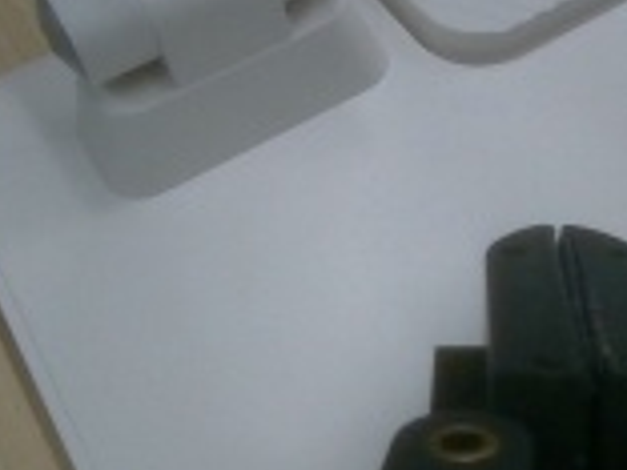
Q1. Identify whichever of the hinge at pixel [198, 6] and pixel [10, 22] lies farther from the camera.
A1. pixel [10, 22]

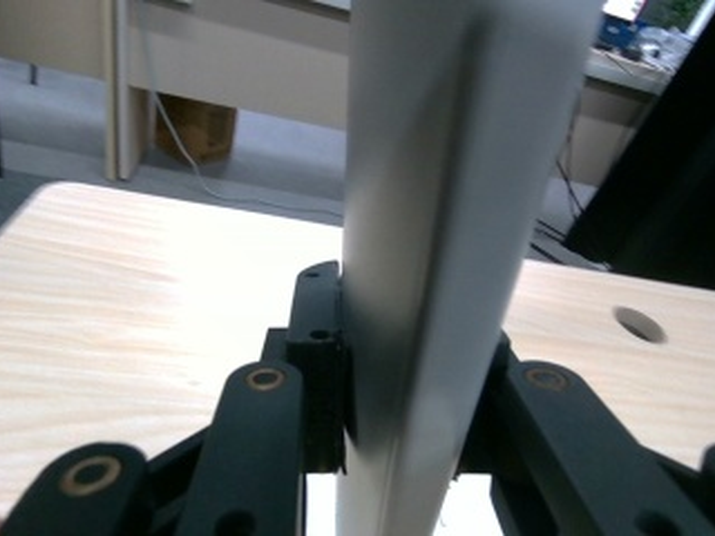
Q2. Identify whichever of the stem at pixel [425, 224] and pixel [153, 286] lies farther from the camera.
A2. pixel [153, 286]

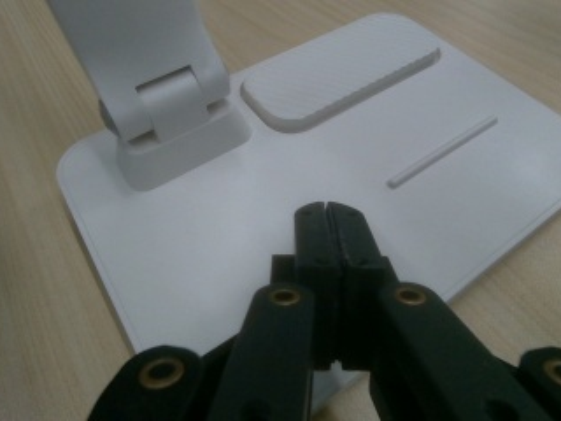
Q3. Identify whichever of pixel [69, 53] and the hinge at pixel [169, 109] lies farther from the camera.
A3. pixel [69, 53]

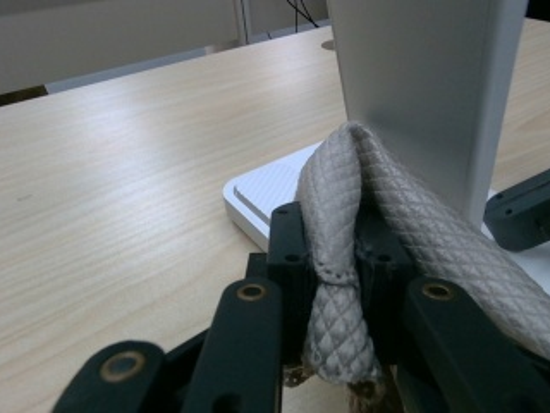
Q4. Identify whichever of pixel [54, 30] and the folded grey quilted cloth at pixel [332, 221] lies farther from the camera.
A4. pixel [54, 30]

